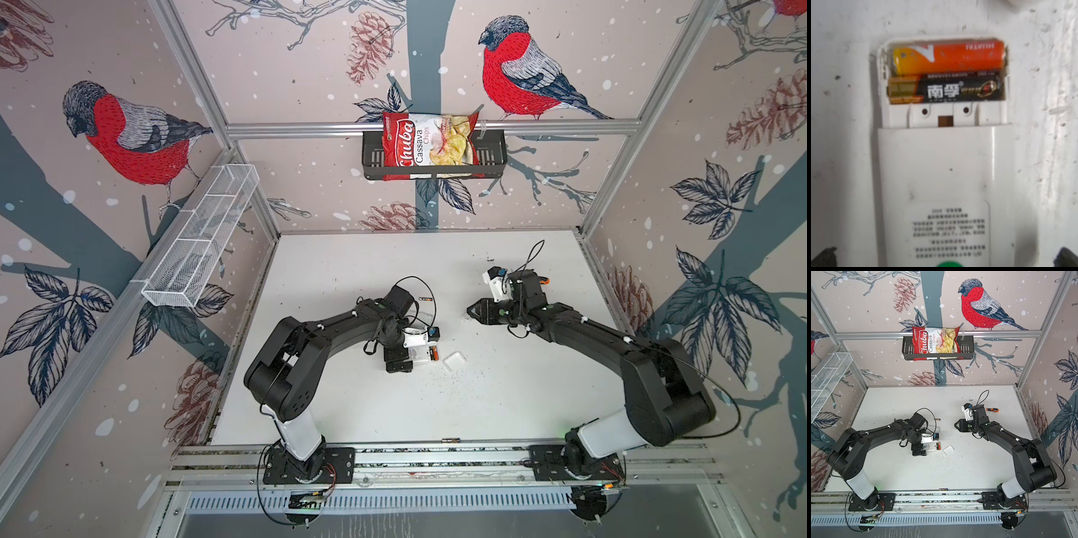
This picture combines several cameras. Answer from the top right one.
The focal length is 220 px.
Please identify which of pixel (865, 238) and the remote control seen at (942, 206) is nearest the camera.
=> remote control seen at (942, 206)
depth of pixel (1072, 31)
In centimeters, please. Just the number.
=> 9.3
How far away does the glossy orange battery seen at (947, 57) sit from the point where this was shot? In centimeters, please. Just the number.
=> 8.3
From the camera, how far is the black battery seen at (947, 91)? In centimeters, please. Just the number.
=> 8.4
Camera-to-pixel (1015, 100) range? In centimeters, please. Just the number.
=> 9.8
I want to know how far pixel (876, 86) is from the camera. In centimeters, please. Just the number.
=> 9.8
